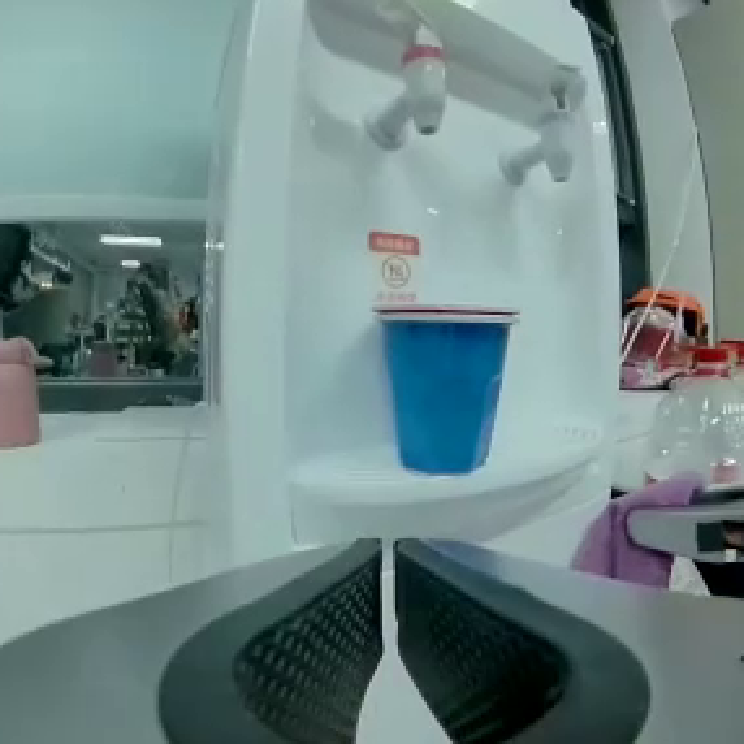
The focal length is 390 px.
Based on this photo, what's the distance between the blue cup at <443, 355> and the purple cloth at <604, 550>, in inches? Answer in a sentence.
The distance from the blue cup at <443, 355> to the purple cloth at <604, 550> is 8.5 in.
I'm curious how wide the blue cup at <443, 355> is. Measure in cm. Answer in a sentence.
Width-wise, the blue cup at <443, 355> comes in at 5.0 cm.
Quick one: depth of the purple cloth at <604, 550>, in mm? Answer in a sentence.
The distance from the camera to the purple cloth at <604, 550> is 249 mm.
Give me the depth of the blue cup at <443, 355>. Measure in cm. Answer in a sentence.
The camera is separated from the blue cup at <443, 355> by 17.1 cm.
